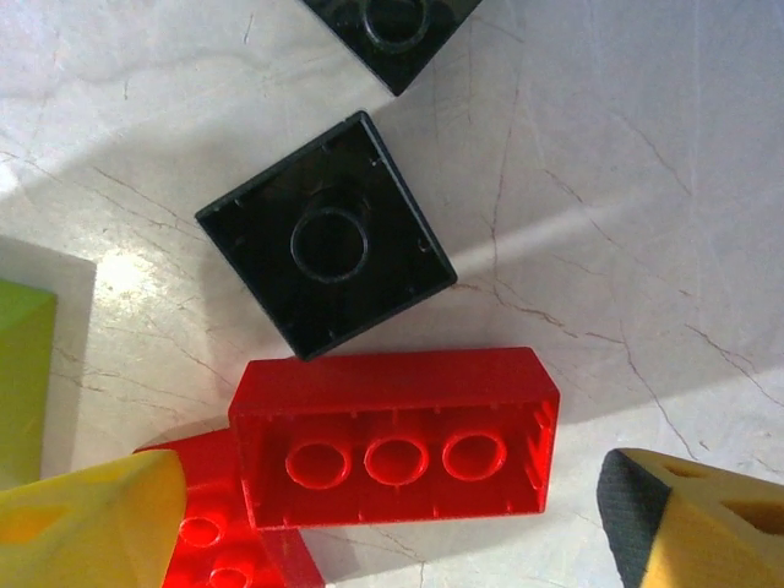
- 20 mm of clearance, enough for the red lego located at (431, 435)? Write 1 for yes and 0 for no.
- 0
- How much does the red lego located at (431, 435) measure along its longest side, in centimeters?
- 6.3 cm
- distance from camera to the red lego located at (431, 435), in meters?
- 0.099 m
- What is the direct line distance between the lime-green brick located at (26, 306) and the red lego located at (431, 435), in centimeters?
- 8.8 cm
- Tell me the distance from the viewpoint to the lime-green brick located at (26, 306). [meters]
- 0.098 m
